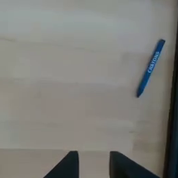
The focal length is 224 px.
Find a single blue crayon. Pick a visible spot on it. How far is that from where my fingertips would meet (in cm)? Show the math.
Where the fingertips would meet: at (94, 160), depth: about 10.9 cm
Single blue crayon: at (150, 67), depth: about 32.6 cm
Ahead = object depth - fingertip depth = 32.6 - 10.9 = 21.7 cm
Right of the fingertips: about 10.3 cm
Down from the fingertips: about -9.8 cm
Distance = sqrt(ahead^2 + right^2 + down^2) = sqrt(21.7^2 + 10.3^2 + (-9.8)^2) = 25.9 cm
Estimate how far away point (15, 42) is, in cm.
29.9
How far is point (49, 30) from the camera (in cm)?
30.4
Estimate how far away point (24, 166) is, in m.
0.314
